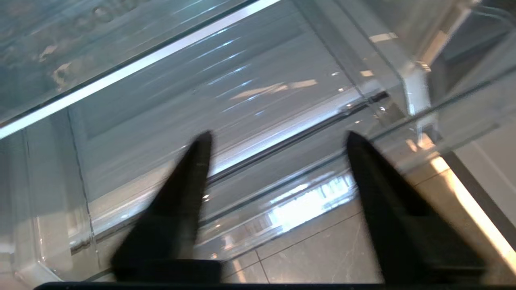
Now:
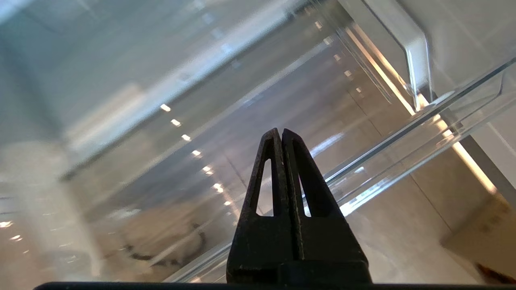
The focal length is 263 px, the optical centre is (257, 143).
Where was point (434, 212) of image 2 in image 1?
out of view
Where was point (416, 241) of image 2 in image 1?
out of view
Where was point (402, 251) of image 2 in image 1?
out of view
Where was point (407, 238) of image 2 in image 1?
out of view
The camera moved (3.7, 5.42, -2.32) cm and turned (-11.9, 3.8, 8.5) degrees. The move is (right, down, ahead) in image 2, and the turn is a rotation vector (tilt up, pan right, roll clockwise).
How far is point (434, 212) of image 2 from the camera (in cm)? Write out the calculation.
In image 1: out of view, so can't triangulate
Estimated depth ≈ 108.0 cm
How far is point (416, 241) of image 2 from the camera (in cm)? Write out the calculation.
In image 1: out of view, so can't triangulate
Estimated depth ≈ 107.1 cm
